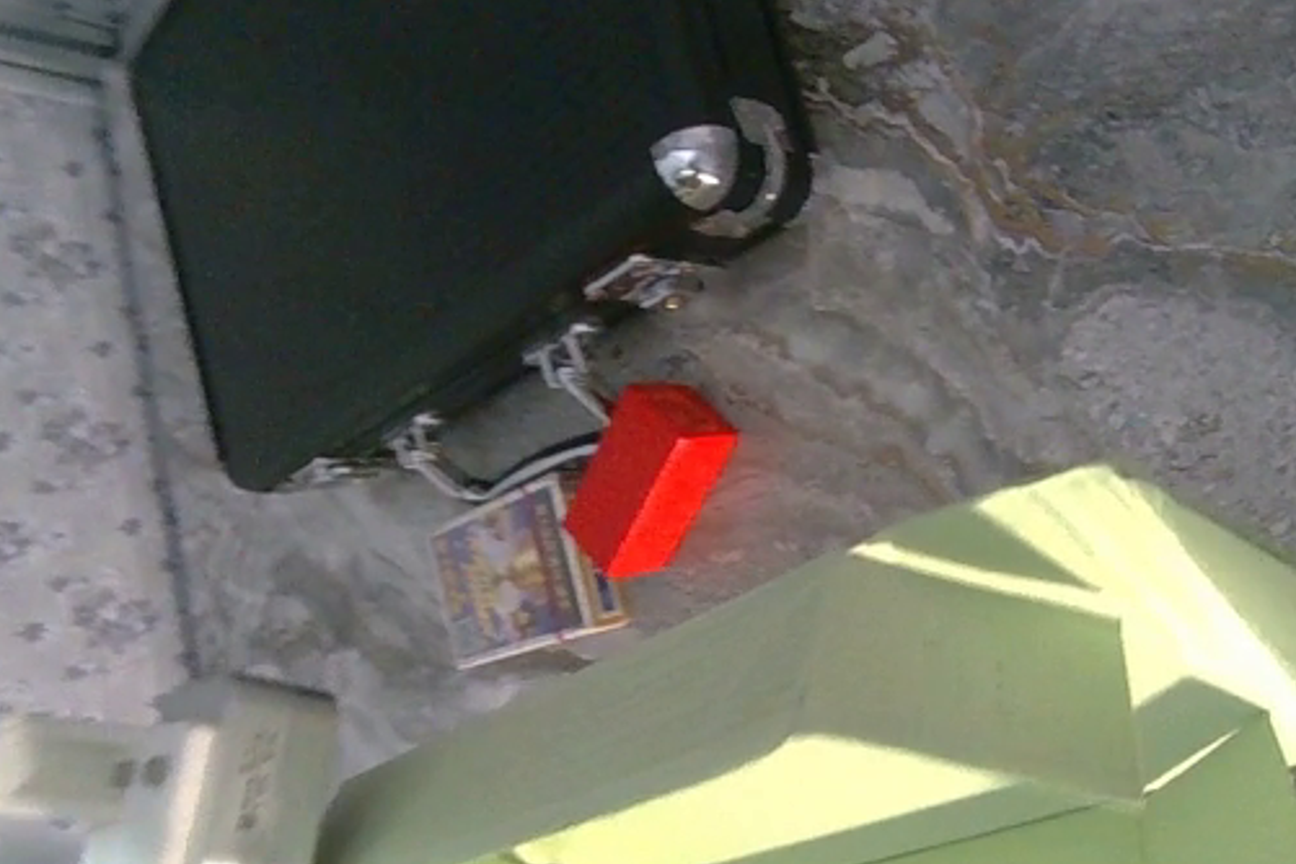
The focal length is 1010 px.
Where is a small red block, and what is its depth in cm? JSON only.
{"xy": [653, 474], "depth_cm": 32.1}
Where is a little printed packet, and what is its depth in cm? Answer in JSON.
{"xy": [513, 580], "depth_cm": 39.0}
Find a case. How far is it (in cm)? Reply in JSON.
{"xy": [420, 184], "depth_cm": 31.9}
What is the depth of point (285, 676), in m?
0.564
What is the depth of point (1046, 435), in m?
0.267
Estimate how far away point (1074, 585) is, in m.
0.156
